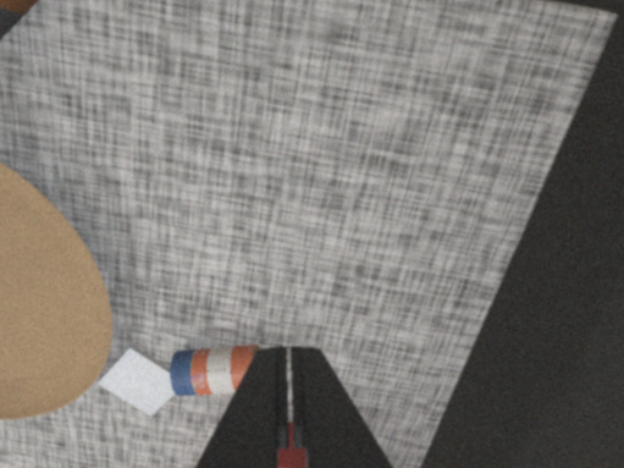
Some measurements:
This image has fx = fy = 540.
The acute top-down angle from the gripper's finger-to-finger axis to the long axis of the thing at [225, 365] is 9 degrees.
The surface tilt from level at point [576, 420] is 90 degrees.
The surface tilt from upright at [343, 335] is 90 degrees.
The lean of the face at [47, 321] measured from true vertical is 90 degrees.
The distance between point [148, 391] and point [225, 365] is 90 mm.
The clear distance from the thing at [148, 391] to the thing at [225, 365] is 8 mm.
